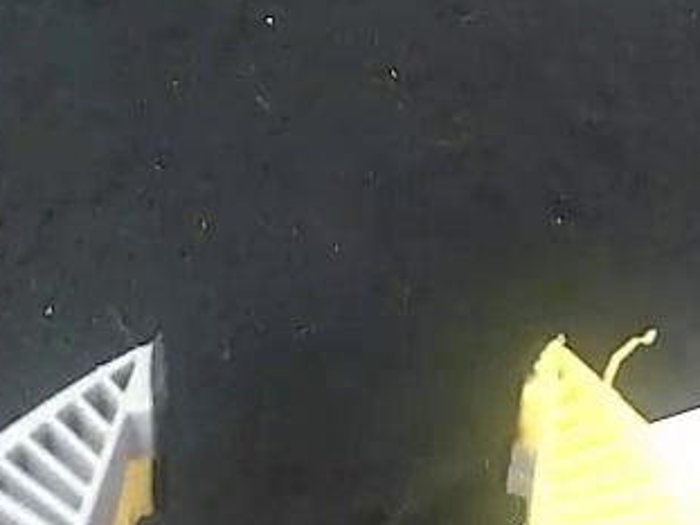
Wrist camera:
the spot at pixel x=138, y=276/the spot at pixel x=620, y=107 farther from lens: The spot at pixel x=620, y=107
depth of the spot at pixel x=208, y=154: 20.5 cm
straight-line distance the spot at pixel x=138, y=276 to the spot at pixel x=370, y=176: 5.3 cm
distance camera to the spot at pixel x=606, y=363: 21.0 cm
the spot at pixel x=370, y=176 distance from lens: 21.3 cm
distance between the spot at pixel x=208, y=154 and the spot at pixel x=620, y=107: 9.6 cm
